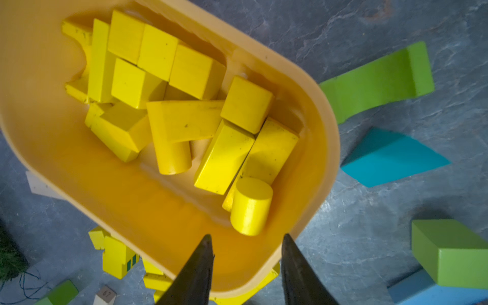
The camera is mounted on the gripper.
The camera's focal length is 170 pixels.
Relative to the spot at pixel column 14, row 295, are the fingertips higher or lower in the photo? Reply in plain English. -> The fingertips are higher in the photo.
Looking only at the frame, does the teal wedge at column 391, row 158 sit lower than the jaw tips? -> No.
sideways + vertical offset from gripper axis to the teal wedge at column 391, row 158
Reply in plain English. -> 9.6 cm to the right and 3.1 cm up in the gripper's frame.
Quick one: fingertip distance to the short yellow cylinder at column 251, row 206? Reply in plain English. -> The gap is 3.1 cm.
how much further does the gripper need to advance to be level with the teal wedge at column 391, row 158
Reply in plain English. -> Something like 3.7 cm.
